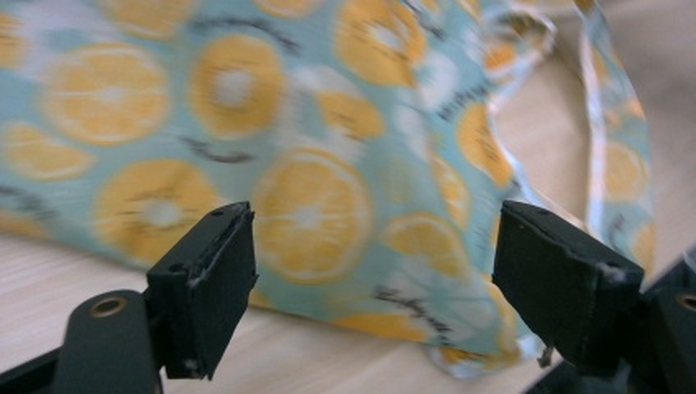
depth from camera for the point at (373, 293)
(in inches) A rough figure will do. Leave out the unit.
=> 6
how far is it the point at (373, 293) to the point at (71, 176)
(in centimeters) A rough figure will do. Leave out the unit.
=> 14
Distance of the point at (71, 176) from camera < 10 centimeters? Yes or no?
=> No.
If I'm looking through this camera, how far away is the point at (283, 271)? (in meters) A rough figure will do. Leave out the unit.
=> 0.16
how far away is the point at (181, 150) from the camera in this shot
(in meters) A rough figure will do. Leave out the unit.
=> 0.17
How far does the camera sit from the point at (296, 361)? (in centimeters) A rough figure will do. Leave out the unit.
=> 15
